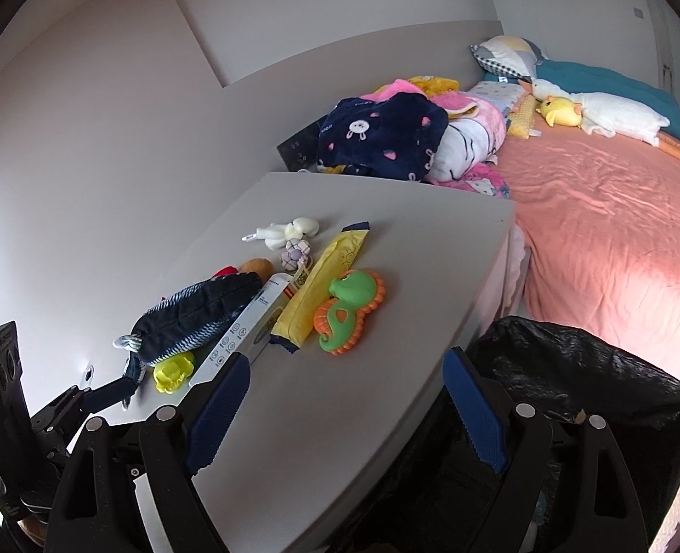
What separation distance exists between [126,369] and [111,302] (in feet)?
0.749

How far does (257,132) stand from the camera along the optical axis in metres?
0.520

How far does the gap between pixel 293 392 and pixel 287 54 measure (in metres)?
0.659

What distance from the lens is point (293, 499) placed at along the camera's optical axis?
0.504ft

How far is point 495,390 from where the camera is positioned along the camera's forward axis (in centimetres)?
7.9

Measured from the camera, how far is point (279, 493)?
0.159 meters

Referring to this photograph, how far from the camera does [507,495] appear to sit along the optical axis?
3.9 centimetres

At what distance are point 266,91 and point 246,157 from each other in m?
0.156

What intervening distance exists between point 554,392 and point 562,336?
0.115 meters

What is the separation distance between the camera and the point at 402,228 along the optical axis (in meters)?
0.298

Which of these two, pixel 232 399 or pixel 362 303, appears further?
pixel 362 303

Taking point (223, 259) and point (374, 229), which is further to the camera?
point (223, 259)

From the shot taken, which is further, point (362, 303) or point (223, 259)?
point (223, 259)

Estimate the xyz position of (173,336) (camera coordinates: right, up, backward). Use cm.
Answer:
(-16.4, -5.8, -23.8)

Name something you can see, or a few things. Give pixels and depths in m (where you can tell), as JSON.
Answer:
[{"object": "yellow wrapper", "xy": [320, 287], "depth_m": 0.254}, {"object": "bench", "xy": [392, 227], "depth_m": 0.305}, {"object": "black bin bag", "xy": [584, 365]}, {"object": "pink bed", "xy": [612, 227]}]

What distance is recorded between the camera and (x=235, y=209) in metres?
0.507

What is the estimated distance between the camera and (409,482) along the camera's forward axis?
22.1cm

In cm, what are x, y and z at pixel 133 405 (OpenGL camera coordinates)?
(-26.9, -16.6, -26.3)
